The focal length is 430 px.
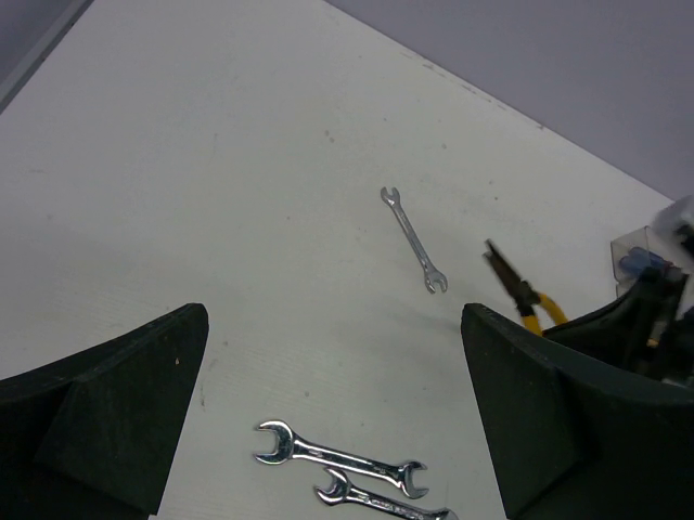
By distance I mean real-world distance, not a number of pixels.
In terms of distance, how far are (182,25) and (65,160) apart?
0.740 feet

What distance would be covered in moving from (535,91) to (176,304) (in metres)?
0.63

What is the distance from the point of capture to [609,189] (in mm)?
747

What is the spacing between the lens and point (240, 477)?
1.188 ft

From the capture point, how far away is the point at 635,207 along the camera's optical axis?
76.1 cm

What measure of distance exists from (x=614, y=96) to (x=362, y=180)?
454 millimetres

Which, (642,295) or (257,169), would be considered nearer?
(642,295)

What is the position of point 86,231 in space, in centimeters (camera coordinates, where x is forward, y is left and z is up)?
(37.9, 23.8, 3.1)

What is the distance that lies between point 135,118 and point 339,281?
273 millimetres

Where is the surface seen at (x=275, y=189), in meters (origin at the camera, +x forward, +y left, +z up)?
(0.472, 0.082, 0.086)

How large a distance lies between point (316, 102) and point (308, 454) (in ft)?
1.35

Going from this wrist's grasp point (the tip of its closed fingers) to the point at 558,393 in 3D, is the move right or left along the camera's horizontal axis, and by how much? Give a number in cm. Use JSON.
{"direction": "right", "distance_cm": 4.7}

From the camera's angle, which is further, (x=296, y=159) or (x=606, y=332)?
(x=296, y=159)

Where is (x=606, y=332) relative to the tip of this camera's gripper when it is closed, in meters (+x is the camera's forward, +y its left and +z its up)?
(0.152, -0.191, -0.031)

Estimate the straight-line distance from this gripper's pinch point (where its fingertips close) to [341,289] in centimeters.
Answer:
31.3

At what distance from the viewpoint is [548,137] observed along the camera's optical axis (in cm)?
72.3

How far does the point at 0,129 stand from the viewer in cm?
38.0

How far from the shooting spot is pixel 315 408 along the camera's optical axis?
0.41 metres

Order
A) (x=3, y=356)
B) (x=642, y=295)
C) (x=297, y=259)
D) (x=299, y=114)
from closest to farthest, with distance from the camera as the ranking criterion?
(x=642, y=295) → (x=3, y=356) → (x=297, y=259) → (x=299, y=114)

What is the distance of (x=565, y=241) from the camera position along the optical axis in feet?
2.12

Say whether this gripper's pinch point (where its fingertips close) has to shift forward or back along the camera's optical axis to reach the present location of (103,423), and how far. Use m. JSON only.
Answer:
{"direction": "back", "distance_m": 0.062}

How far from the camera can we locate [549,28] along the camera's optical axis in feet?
1.94

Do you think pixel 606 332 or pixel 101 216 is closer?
pixel 606 332

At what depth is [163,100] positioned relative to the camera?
0.46 meters

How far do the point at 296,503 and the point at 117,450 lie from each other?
0.33 m

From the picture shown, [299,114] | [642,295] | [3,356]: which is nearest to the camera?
[642,295]

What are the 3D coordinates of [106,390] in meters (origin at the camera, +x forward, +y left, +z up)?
(0.089, 0.051, -0.026)
